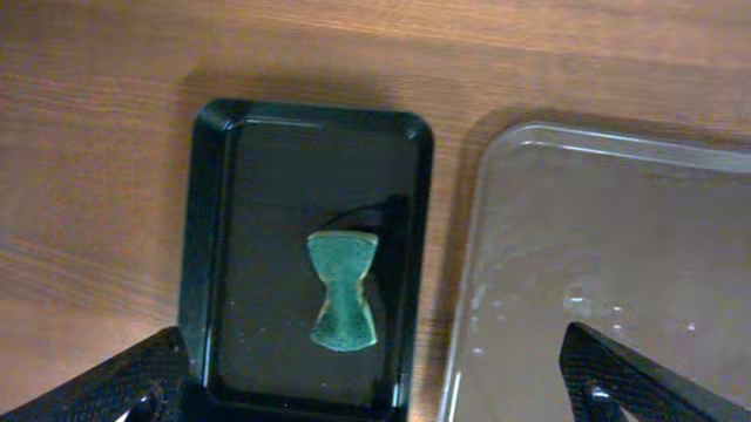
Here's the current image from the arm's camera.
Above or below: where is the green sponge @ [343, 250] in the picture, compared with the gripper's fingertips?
Above
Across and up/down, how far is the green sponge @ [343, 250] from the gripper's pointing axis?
Left by 2.6cm; down by 8.7cm
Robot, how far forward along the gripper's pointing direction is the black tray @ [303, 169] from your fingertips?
24.3cm
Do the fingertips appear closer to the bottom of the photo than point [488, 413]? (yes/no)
No
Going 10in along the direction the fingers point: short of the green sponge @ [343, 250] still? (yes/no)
No
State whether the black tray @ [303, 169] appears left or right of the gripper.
Left
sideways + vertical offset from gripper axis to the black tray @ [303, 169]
Left by 6.4cm; down by 4.1cm
